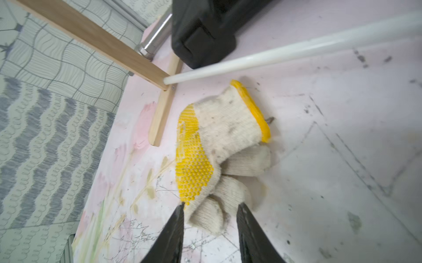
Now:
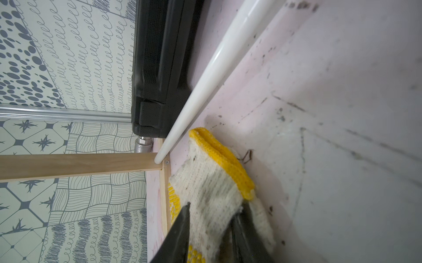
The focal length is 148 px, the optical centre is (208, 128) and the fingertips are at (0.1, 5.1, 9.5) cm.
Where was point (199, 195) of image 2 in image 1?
[224, 126]
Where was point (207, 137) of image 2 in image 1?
[246, 94]
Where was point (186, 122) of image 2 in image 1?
[228, 71]
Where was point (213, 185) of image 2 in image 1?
[241, 125]
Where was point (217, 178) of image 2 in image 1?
[247, 123]
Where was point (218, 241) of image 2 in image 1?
[229, 155]
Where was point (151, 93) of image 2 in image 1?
[213, 26]
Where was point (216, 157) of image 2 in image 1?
[254, 111]
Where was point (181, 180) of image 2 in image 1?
[208, 110]
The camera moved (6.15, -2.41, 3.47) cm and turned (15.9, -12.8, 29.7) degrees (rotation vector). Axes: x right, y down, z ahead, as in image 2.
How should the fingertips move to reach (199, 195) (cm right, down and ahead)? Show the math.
In image 1: (224, 126)
Lens distortion: small
Without the rotation = (224, 126) rotated by (-15.9, 12.8, -29.7) degrees = (266, 150)
Parallax in x = 266 - 199 = 67 px
Pixels from centre = 266 - 208 = 58 px
Depth = (focal length * move right - pixels from centre * move ahead) / parallax = (148 * 6.15 - 58 * 3.47) / 67 = (910.2 - 201.26) / 67 = 708.94 / 67 = 10.6 cm
Right of the camera: about -0.7 cm
Down from the camera: about 4.5 cm
From the fingertips = (right, down, depth) - fingertips = (-0.7, 4.5, 10.6) - (0.1, 5.1, 9.5) = (-0.8, -0.6, 1.1) cm
Between the fingers? maybe
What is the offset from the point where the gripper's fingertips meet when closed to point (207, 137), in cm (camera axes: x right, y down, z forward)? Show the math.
In image 1: (246, 94)
Lens distortion: small
Without the rotation = (246, 94) rotated by (-15.9, 12.8, -29.7) degrees = (267, 110)
Parallax in x = 267 - 207 = 60 px
Pixels from centre = 267 - 208 = 59 px
Depth = (focal length * move right - pixels from centre * move ahead) / parallax = (148 * 6.15 - 59 * 3.47) / 60 = (910.2 - 204.73) / 60 = 705.47 / 60 = 11.8 cm
Right of the camera = (x - centre x) * depth / focal length = (207 - 208) * 11.8 / 148 = -0.1 cm
Down from the camera = (y - centre y) * depth / focal length = (137 - 128) * 11.8 / 148 = 0.7 cm
From the fingertips = (right, down, depth) - fingertips = (-0.1, 0.7, 11.8) - (0.1, 5.1, 9.5) = (-0.2, -4.4, 2.3) cm
Between the fingers? no
